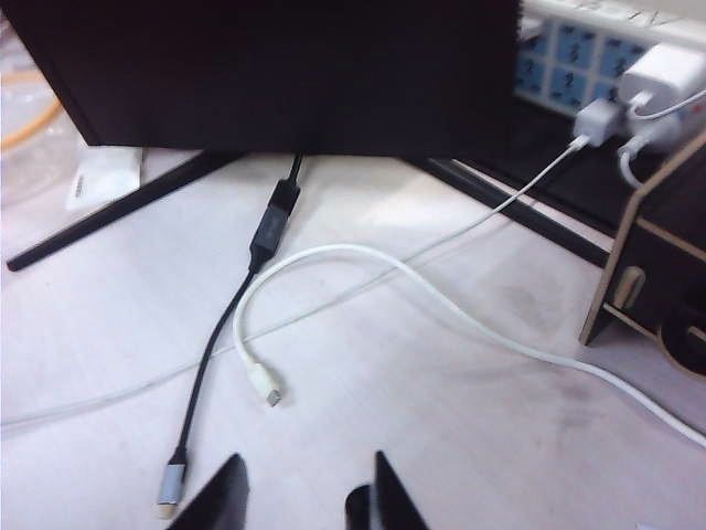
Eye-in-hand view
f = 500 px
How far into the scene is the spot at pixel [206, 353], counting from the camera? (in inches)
13.0 inches.
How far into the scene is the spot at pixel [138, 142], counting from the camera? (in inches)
17.5 inches.
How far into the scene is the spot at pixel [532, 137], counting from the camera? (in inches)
17.7 inches.
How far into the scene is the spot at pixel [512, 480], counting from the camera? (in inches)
10.3 inches.
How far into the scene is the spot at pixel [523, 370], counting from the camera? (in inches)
11.9 inches.
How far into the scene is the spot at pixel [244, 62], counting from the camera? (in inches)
14.0 inches.
